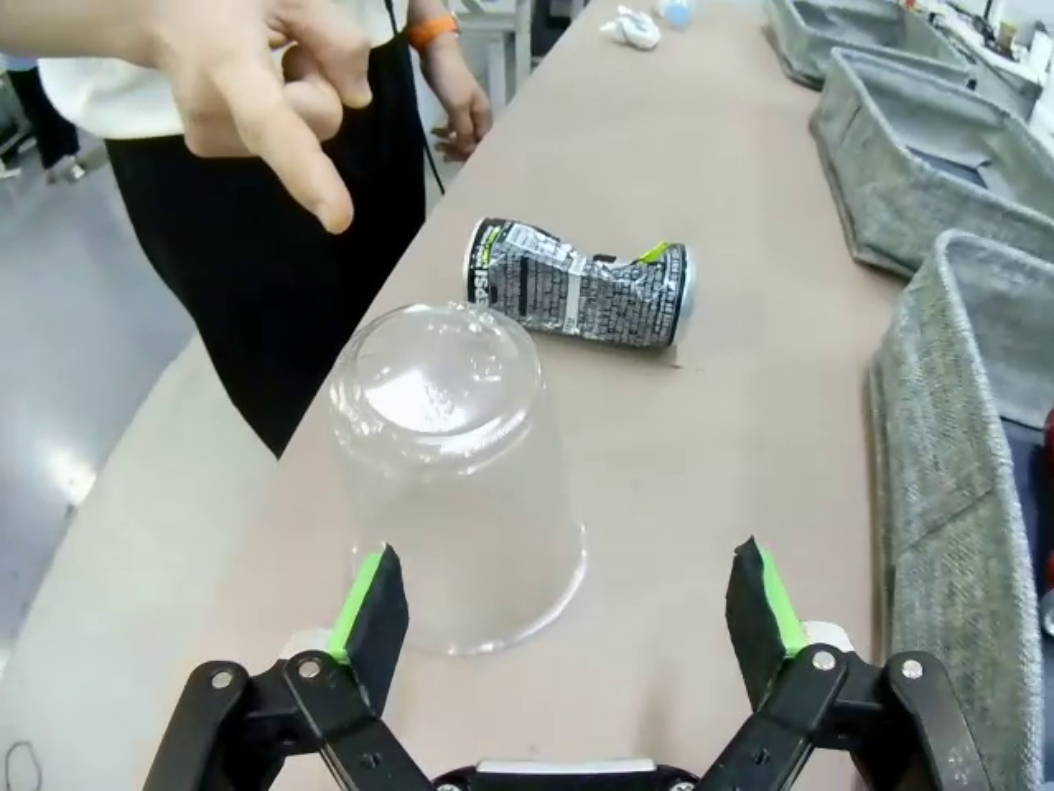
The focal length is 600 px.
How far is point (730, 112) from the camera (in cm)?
49.5
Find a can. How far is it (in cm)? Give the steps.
Pixel: (524, 272)
Edge pixels: (465, 268), (692, 299)
Apparent size = sqrt((692 - 465)^2 + (299 - 268)^2) = 229 px
Physical size ≈ 10.9 cm
Distance = focal length * physical size / apparent size = 600 * 10.9 / 229 = 28.6 cm
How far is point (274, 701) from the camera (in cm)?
8.6
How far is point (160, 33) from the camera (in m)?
0.180
